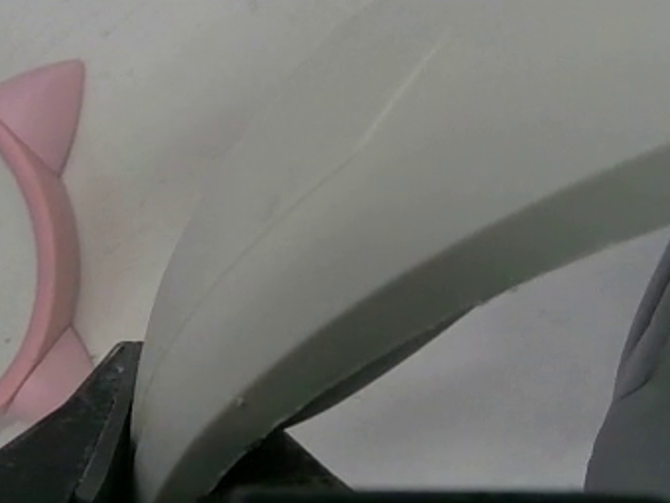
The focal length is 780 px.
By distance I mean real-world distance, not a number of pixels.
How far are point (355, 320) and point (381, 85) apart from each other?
0.026 metres

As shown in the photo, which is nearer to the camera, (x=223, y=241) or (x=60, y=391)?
(x=223, y=241)

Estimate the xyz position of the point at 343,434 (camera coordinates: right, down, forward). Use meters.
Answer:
(0.003, 0.076, 0.322)

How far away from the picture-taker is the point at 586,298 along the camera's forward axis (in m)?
0.302

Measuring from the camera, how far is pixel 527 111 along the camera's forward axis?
0.227ft

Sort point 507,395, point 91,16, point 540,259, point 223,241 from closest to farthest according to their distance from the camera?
point 540,259 < point 223,241 < point 507,395 < point 91,16

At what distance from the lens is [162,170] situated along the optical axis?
1.101ft

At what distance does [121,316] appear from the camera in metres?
0.341

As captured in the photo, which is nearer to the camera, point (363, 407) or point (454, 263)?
point (454, 263)

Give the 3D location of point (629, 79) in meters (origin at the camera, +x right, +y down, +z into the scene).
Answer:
(0.023, -0.013, 0.066)

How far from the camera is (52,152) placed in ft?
1.095

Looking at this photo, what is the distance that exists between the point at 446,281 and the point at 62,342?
0.297 metres

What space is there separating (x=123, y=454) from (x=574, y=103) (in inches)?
2.68

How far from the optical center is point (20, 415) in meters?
0.328

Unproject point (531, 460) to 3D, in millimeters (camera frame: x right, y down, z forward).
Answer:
(73, 80, 307)

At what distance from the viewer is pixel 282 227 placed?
0.081 metres

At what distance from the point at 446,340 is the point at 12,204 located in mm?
207

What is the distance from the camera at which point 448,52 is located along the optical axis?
8.0 centimetres

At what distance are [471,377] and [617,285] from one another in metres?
0.062

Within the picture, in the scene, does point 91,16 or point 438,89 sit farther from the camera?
point 91,16

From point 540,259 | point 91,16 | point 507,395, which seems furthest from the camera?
point 91,16

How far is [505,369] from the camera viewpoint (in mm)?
309

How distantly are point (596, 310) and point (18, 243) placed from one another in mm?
250
